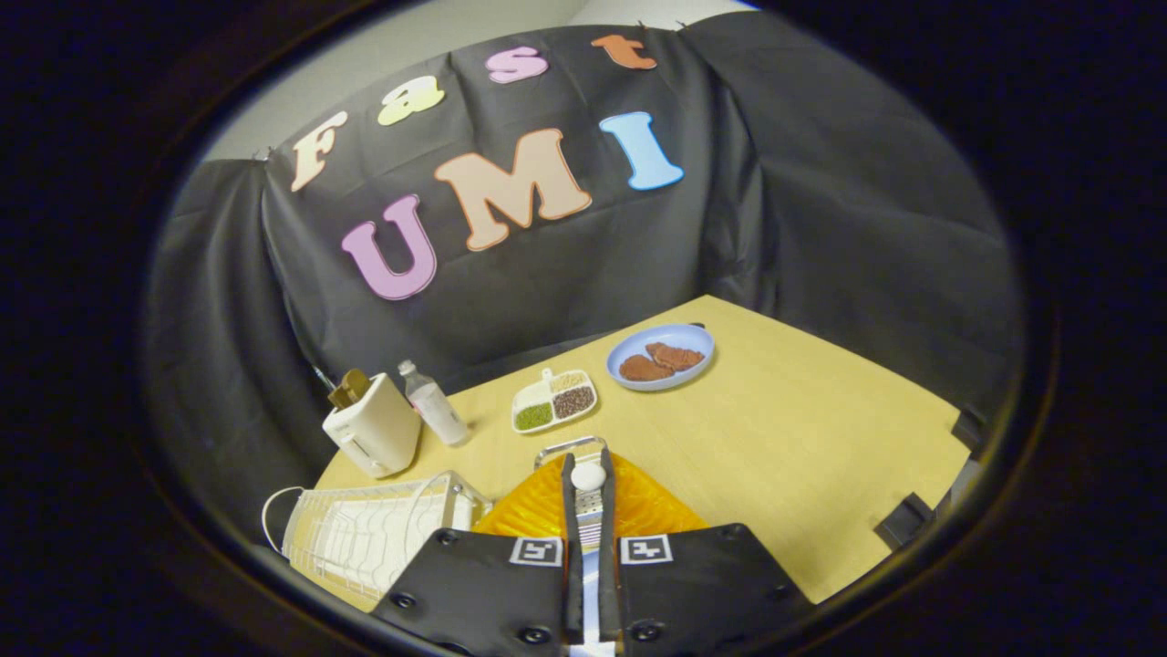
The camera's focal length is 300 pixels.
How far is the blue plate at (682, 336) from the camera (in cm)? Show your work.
Actual size: about 19.8 cm
Edges: (608, 371), (714, 344)
Size in pixels = sqrt((714 - 608)^2 + (371 - 344)^2) = 109 px
Distance from the camera = focal length * actual size / size in pixels = 300 * 19.8 / 109 = 54.5 cm
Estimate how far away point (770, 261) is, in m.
0.818
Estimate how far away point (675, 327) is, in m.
0.582
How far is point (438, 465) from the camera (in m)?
0.456
